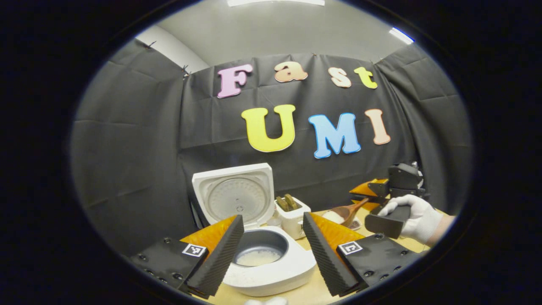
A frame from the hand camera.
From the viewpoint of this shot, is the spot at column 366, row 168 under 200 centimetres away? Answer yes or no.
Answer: Yes.
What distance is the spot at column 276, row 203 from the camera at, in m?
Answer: 0.670
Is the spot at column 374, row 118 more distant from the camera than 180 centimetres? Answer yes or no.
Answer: No.
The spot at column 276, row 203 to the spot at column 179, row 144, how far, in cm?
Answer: 84.3
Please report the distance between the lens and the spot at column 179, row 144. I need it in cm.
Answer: 85.7
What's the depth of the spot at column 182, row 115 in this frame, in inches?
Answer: 34.6
